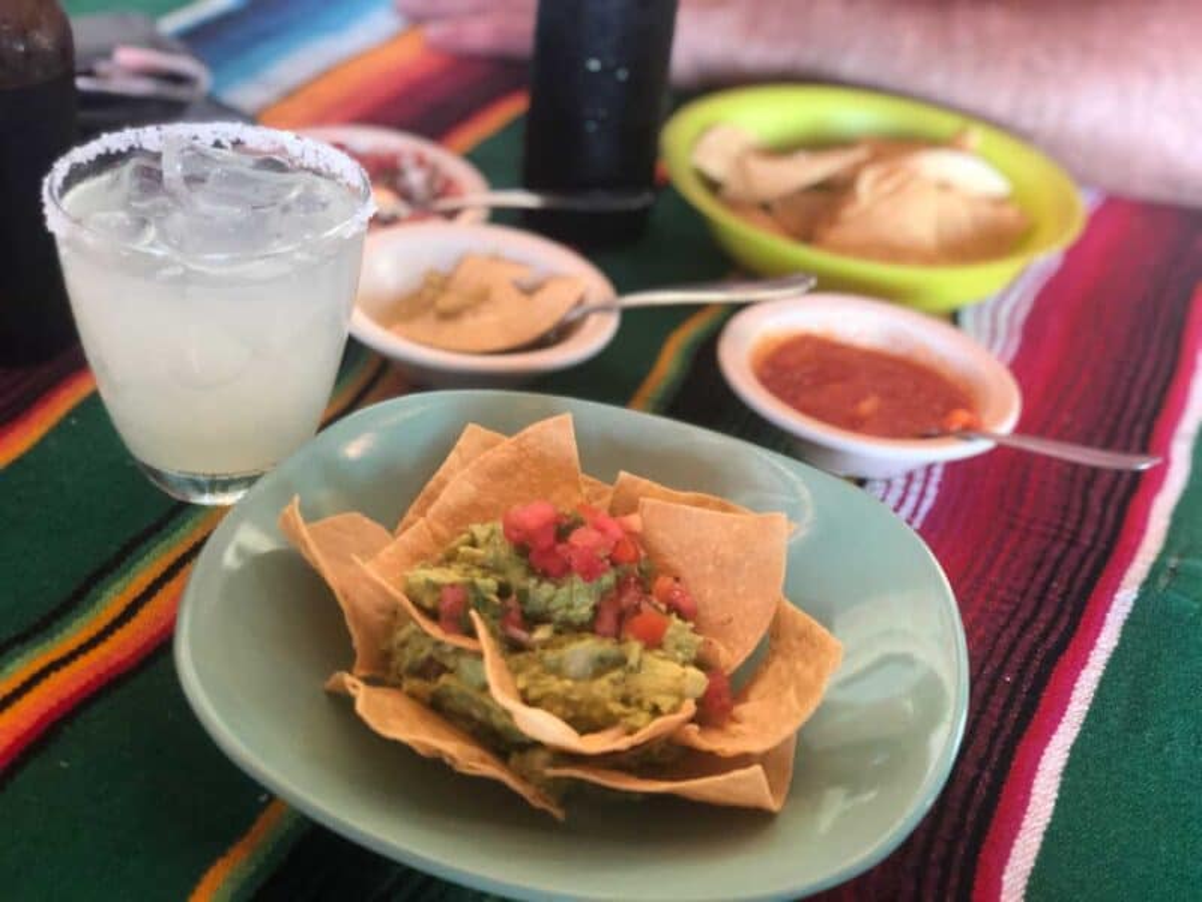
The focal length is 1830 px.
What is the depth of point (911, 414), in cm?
58.1
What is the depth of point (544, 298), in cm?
59.5
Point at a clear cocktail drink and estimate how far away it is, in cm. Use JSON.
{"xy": [209, 290], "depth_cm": 47.4}
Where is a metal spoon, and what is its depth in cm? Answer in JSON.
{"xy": [672, 299], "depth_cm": 61.4}
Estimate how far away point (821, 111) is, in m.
0.782
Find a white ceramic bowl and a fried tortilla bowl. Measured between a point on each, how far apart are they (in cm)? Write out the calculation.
White ceramic bowl: at (878, 337), depth ≈ 62.0 cm
Fried tortilla bowl: at (667, 537), depth ≈ 47.5 cm
Difference in the image plane ≈ 9.8 cm
Depth difference = 62.0 - 47.5 = 14.5 cm
Straight-line distance = √(difference in the image plane² + depth difference²) = √(9.8² + 14.5²) = 17.5 cm
